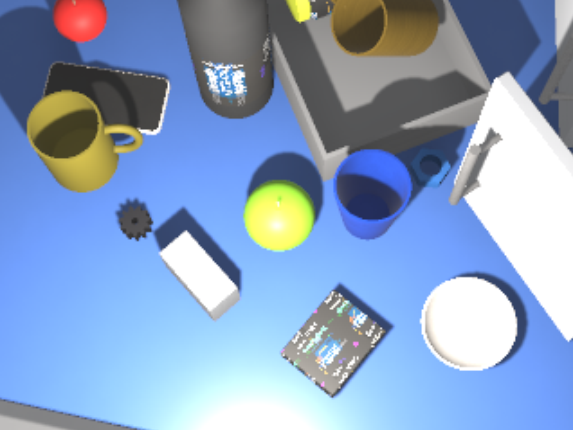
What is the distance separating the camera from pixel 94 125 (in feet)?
4.125

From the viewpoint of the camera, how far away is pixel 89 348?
3.962ft

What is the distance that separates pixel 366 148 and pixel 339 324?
0.193 metres

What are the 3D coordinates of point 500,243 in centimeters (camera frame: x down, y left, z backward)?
(3.1, -23.3, -121.9)

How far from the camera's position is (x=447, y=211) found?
1.242 metres

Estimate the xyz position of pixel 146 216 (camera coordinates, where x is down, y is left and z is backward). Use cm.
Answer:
(0.2, 15.6, -122.8)

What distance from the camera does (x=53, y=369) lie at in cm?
120.2

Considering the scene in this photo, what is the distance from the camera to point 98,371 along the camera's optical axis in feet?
3.938

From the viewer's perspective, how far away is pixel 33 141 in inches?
46.10

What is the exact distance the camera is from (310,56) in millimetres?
1296

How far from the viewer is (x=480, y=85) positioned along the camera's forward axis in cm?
122.1
